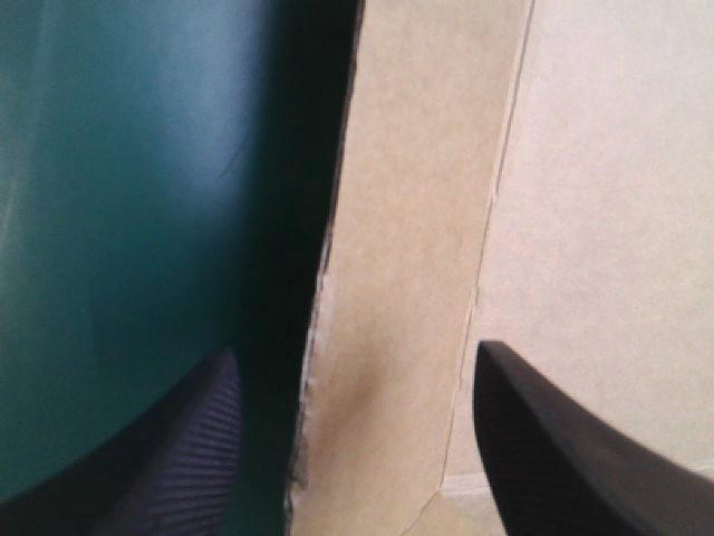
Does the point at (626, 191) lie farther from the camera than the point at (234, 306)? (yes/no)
Yes
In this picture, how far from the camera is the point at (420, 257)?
0.151 meters
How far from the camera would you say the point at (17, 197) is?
0.145 meters
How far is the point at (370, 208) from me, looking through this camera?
0.122 meters
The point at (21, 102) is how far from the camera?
0.142 meters
